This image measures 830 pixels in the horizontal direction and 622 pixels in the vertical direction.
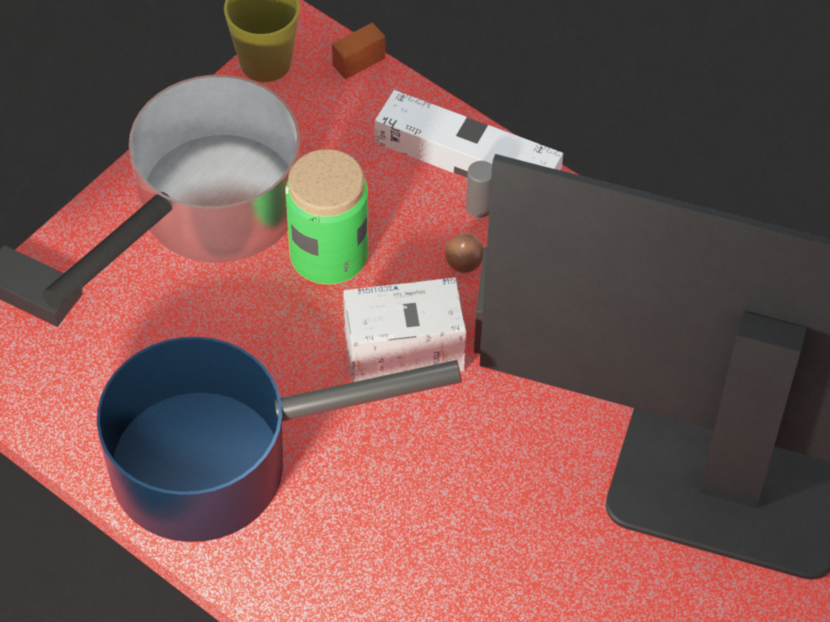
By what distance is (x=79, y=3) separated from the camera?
3.492 meters

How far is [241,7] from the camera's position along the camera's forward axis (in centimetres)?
237.4

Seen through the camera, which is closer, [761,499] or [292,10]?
[761,499]

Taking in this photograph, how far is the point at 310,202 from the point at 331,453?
9.47 inches

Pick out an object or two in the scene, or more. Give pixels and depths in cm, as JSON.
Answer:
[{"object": "pot", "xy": [214, 432], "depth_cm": 214.8}, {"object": "jar", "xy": [327, 216], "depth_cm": 215.7}]

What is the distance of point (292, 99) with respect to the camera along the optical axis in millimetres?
2385

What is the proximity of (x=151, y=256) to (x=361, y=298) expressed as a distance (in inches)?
9.74

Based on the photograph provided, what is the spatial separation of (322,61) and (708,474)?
0.655 meters

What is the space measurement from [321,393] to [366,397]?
0.138 feet

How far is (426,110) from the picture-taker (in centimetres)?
232.8

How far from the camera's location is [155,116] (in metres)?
2.279

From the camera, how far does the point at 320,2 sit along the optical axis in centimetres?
349.9

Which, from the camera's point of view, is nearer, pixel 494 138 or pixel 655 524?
pixel 655 524

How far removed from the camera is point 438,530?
209.6 centimetres

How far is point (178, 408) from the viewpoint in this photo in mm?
2163

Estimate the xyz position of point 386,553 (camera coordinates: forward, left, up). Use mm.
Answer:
(2081, 27, -226)

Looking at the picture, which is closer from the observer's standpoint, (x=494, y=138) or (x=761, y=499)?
(x=761, y=499)

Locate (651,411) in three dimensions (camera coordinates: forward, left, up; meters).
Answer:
(2.071, -0.218, -0.093)
